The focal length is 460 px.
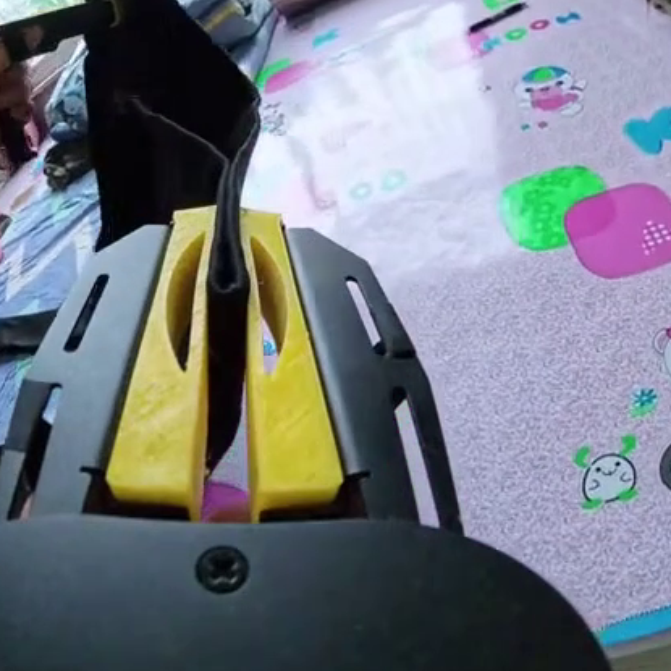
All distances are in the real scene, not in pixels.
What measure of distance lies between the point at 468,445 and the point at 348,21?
1126 millimetres

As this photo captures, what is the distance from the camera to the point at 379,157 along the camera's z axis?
70.4 cm

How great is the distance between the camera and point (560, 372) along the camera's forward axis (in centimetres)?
42.8

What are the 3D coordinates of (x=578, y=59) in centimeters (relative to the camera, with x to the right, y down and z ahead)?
(42.4, -40.5, 61.4)

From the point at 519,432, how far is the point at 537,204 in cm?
27.7

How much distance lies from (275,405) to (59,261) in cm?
105.1

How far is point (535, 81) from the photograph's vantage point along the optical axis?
0.633m

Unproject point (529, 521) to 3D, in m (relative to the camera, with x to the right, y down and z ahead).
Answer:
(0.168, 0.162, 0.374)

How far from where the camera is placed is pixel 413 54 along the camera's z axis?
824mm

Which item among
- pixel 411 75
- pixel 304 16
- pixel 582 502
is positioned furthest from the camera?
pixel 304 16

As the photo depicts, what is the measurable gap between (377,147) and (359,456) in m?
0.729

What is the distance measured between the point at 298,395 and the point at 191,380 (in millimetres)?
18

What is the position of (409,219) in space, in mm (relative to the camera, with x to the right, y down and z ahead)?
(104, -152, 609)

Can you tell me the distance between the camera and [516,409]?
1.410ft

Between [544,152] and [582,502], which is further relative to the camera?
[544,152]

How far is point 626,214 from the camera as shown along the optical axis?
1.536 ft

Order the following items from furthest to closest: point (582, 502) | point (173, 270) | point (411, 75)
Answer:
point (411, 75) → point (582, 502) → point (173, 270)

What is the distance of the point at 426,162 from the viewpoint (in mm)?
652

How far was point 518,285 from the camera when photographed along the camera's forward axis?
495 mm

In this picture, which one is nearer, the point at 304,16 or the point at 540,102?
the point at 540,102

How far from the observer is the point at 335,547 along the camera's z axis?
0.187 ft

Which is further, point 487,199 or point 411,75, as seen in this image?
point 411,75

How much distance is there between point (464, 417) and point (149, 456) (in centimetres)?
41.6
